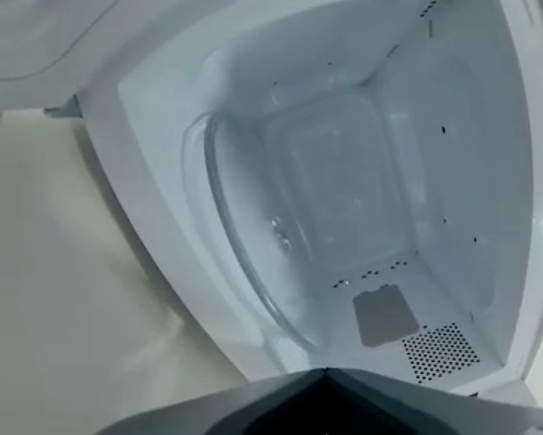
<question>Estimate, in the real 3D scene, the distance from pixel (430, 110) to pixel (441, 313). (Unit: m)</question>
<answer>0.218</answer>
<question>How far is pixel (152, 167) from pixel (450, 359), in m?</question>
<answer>0.266</answer>
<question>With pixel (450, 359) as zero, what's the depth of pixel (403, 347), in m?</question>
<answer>0.041</answer>
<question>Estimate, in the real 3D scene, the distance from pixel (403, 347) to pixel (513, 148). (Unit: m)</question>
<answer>0.205</answer>
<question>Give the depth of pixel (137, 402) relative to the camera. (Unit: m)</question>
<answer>0.087</answer>
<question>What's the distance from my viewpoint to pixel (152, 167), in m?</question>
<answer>0.109</answer>
